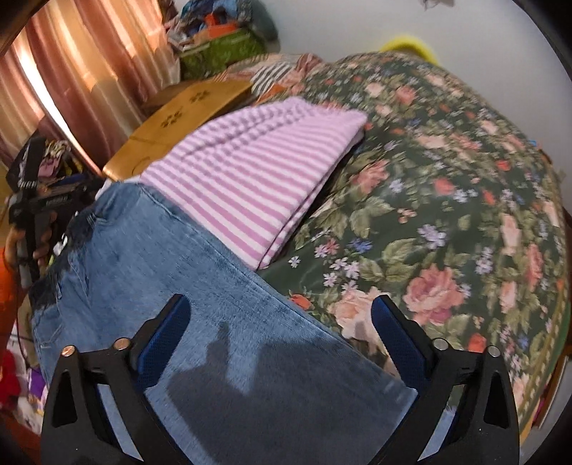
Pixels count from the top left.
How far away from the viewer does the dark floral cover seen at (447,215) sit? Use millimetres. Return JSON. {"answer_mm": 182}
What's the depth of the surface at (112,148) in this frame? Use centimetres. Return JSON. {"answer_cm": 107.3}
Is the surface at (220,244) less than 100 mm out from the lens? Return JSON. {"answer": false}
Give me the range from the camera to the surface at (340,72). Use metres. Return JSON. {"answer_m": 0.415}
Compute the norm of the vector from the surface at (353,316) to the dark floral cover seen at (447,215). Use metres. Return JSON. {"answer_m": 0.143}
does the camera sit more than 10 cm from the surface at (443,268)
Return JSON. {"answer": true}
